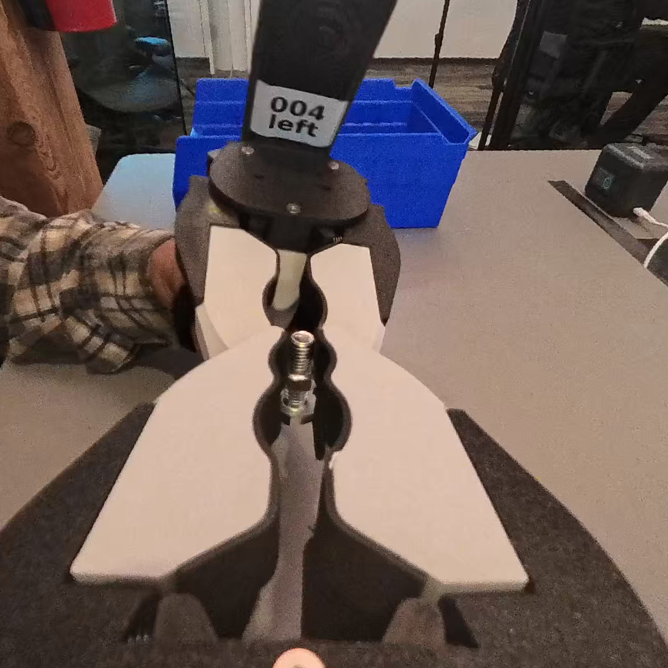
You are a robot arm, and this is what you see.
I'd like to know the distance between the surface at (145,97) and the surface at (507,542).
252.5 centimetres.

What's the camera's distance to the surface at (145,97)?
214.2 centimetres.

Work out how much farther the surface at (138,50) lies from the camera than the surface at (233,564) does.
229.3 centimetres.

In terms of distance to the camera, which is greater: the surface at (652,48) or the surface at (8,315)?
The surface at (652,48).

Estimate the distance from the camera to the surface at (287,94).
19.4 centimetres.

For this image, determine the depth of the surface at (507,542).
6.9 centimetres.

